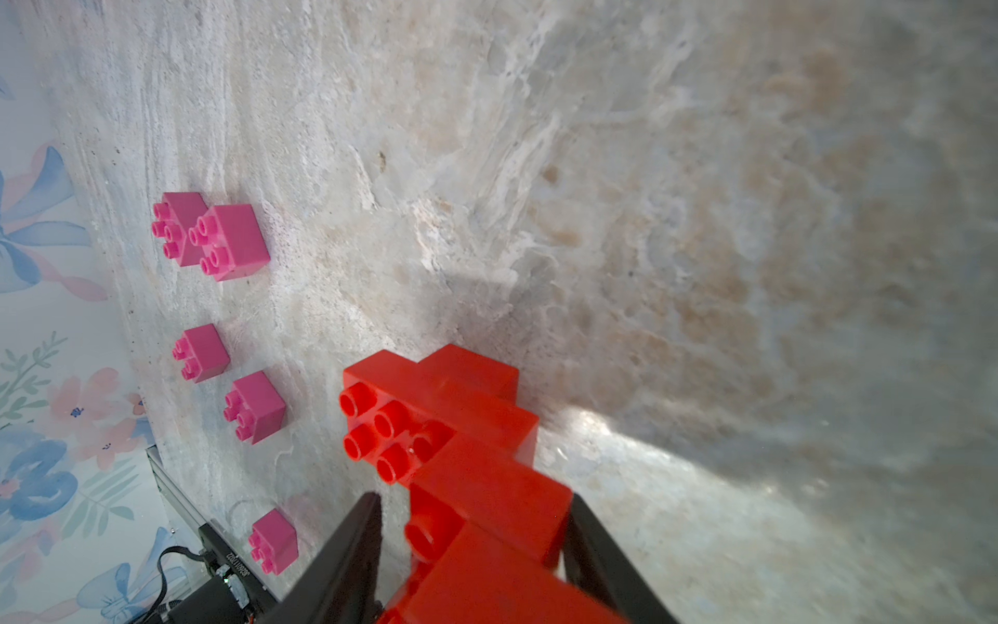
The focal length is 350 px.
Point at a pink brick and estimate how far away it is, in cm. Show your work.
Pixel: (255, 405)
Edge pixels: (236, 380), (271, 435)
Apparent size = sqrt((271 - 236)**2 + (435 - 380)**2) = 65 px
Physical size ~ 4.2 cm
Distance = focal length * physical size / apparent size = 350 * 4.2 / 65 = 22.6 cm
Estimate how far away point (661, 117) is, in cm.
8.3
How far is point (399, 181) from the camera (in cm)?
13.2
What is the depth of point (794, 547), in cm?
9.0
